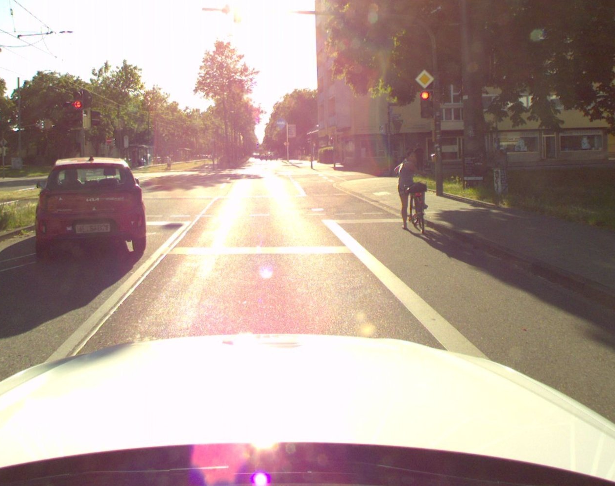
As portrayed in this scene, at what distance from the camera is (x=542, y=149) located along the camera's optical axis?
48.3 metres

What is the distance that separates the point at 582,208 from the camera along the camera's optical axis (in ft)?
34.9

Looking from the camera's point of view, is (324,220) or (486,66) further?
(486,66)

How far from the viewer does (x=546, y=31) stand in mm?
14206

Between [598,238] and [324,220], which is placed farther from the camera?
[324,220]

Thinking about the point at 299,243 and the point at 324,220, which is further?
the point at 324,220

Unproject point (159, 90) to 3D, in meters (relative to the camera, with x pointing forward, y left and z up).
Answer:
(62.52, 20.92, 20.83)

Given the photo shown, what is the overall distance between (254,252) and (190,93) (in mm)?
47583

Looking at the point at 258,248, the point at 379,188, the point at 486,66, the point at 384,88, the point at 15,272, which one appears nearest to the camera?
the point at 15,272

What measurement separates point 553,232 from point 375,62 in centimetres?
1128

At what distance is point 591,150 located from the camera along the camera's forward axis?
49.3 metres

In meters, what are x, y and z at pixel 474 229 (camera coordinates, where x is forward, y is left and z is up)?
(8.95, -2.89, 0.29)

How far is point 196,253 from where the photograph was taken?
730 cm

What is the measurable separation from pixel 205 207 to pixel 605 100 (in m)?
18.5

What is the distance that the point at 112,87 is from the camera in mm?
45640

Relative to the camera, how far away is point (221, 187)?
2084 centimetres

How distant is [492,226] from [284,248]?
3.89 metres

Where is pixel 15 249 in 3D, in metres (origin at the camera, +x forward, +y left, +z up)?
(7.38, 4.75, -0.13)

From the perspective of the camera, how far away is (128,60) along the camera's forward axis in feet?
161

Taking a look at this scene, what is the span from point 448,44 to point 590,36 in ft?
13.6

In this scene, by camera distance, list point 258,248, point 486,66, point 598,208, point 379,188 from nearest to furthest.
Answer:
point 258,248, point 598,208, point 379,188, point 486,66

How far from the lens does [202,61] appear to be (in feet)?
161

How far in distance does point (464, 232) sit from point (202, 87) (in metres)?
46.8
